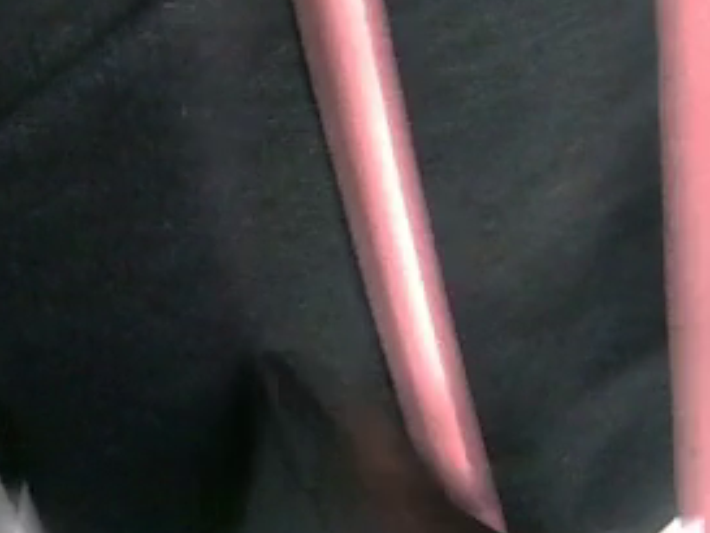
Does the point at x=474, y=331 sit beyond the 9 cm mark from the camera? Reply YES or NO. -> YES
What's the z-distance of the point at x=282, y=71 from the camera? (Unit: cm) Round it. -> Approx. 14 cm
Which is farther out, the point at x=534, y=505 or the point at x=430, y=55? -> The point at x=534, y=505
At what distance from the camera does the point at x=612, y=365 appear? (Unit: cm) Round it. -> Approx. 22 cm
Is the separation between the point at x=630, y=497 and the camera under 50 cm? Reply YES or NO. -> YES
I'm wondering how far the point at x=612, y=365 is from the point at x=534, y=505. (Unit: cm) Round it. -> Approx. 3 cm
